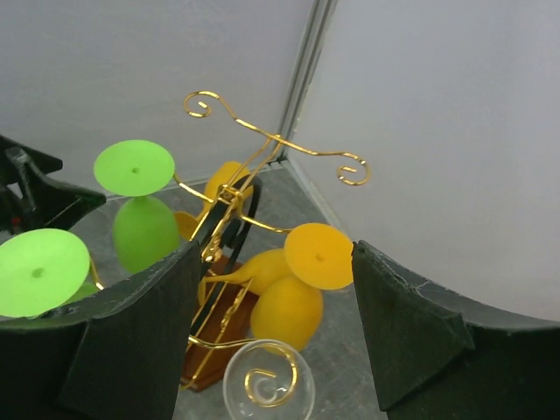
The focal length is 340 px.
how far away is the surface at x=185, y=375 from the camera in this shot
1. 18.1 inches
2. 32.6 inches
1. 18.1 inches
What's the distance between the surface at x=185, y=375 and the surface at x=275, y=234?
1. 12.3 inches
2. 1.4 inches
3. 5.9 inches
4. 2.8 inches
1. 12.3 inches
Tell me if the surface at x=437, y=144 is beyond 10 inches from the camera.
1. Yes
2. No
1. Yes
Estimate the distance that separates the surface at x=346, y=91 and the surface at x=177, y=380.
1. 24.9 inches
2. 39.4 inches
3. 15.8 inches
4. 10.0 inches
1. 24.9 inches
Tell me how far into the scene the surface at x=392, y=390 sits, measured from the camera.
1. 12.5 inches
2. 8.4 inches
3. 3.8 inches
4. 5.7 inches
3. 3.8 inches
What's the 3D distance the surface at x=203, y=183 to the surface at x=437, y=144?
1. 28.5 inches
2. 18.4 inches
2. 18.4 inches
